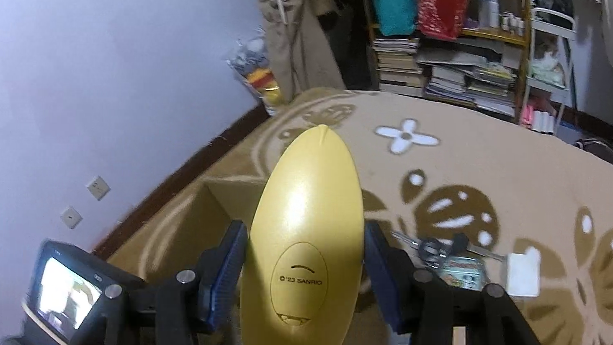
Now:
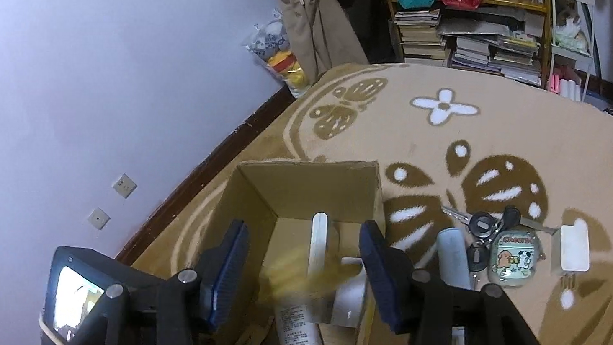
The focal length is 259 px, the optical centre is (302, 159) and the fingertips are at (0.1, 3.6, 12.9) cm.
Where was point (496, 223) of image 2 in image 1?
[444, 249]
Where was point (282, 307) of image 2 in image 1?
[237, 313]
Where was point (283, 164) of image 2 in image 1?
[247, 182]
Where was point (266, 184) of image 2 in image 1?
[229, 200]
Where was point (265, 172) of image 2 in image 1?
[229, 189]
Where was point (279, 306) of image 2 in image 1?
[235, 312]
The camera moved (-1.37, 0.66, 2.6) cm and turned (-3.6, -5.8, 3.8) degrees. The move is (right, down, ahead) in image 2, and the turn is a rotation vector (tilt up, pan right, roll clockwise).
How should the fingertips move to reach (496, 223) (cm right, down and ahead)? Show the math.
In image 1: (444, 249)
Lens distortion: too large to triangulate
Depth by eye ≈ 20.2 cm
Right of the camera ≈ 19.6 cm
Down from the camera ≈ 6.4 cm
From the fingertips = (right, down, depth) - fingertips = (19.6, 6.4, 20.2) - (0.1, 3.6, 12.9) = (19.5, 2.8, 7.3) cm
If I closed now, would that point be between the fingertips? no
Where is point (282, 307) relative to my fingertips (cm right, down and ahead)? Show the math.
In image 1: (237, 313)
Lens distortion: too large to triangulate
Depth by eye ≈ 23.1 cm
Right of the camera ≈ -2.1 cm
Down from the camera ≈ 15.0 cm
From the fingertips = (right, down, depth) - fingertips = (-2.1, 15.0, 23.1) - (0.1, 3.6, 12.9) = (-2.2, 11.4, 10.2) cm
If I closed now, would that point be between the fingertips? no
